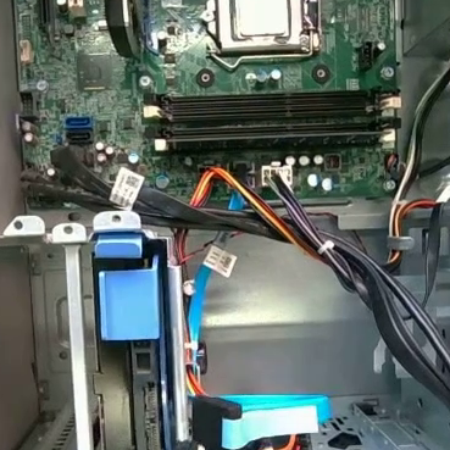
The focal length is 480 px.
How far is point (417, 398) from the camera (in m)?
0.316
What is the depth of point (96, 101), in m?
0.314
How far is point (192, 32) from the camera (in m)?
0.313
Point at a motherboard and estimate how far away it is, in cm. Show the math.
Location: (175, 77)
Edges: (20, 87), (396, 87)
Apparent size = 396 - 20 = 376 px
True size ≈ 24.7 cm
Depth = focal length × true size / apparent size = 480 × 24.7 / 376 = 31.5 cm
